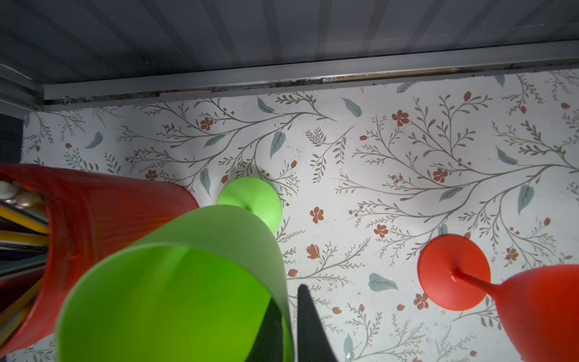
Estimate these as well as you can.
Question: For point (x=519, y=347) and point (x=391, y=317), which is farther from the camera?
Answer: point (x=391, y=317)

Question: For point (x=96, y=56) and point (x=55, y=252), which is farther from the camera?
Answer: point (x=96, y=56)

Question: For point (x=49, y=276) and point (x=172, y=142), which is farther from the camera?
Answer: point (x=172, y=142)

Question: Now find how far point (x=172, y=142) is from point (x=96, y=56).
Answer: approx. 14.0cm

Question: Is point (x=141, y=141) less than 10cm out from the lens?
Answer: no

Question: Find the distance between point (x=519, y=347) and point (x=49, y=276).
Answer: approx. 26.2cm

